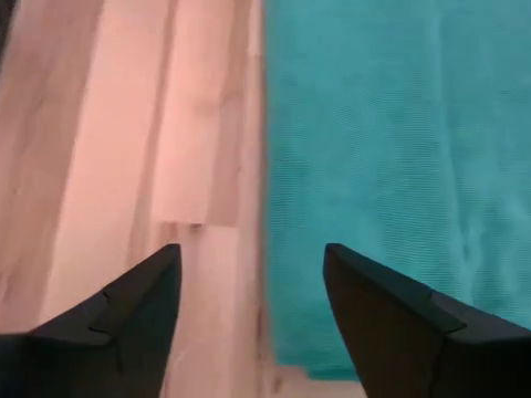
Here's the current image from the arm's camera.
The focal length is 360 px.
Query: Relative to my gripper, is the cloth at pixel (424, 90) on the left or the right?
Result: Right.
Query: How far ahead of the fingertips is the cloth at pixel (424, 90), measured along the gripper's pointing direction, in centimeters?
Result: 13 cm.
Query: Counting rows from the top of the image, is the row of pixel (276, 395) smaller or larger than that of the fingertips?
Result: Larger.
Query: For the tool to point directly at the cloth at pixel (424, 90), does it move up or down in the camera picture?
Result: Up.
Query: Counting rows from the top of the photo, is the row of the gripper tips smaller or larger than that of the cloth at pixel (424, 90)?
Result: Larger.
